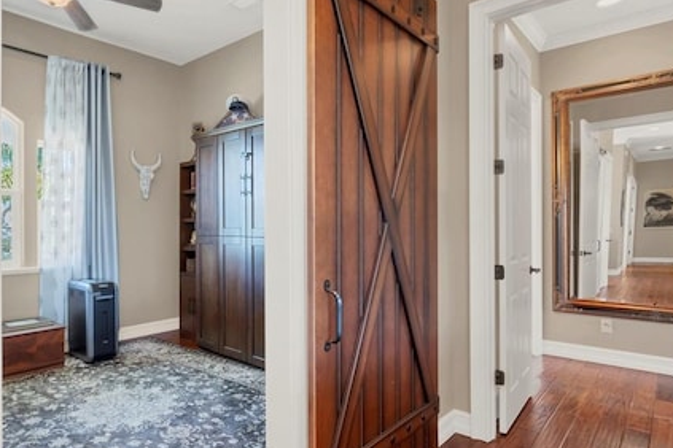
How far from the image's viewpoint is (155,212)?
16.3 feet

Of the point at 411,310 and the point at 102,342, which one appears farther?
the point at 102,342

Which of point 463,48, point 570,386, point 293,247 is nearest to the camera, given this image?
point 293,247

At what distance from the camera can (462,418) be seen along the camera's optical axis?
9.08 ft

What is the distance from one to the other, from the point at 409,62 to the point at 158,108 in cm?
381

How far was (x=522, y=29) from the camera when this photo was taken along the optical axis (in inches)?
161

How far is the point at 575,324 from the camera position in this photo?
174 inches

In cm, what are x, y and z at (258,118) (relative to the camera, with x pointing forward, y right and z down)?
(411, -77, -102)

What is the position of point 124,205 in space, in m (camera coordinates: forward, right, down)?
(4.66, -2.42, -0.21)

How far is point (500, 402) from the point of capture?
109 inches

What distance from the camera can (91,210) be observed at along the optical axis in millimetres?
4200

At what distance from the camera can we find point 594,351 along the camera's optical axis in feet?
14.2

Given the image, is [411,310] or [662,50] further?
[662,50]

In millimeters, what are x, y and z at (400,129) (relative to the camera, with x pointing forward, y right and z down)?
(2141, 285, -452)

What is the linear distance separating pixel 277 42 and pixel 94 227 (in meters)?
3.58

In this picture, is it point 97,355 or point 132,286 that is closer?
point 97,355

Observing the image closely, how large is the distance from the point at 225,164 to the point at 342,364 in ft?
9.76

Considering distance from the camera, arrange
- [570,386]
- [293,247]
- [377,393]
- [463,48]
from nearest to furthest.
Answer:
[293,247], [377,393], [463,48], [570,386]

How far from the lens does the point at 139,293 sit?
4802mm

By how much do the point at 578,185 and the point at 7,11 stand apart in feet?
18.4

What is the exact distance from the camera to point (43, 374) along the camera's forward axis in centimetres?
342

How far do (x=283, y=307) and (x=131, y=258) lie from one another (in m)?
3.84

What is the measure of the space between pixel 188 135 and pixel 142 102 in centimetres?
67
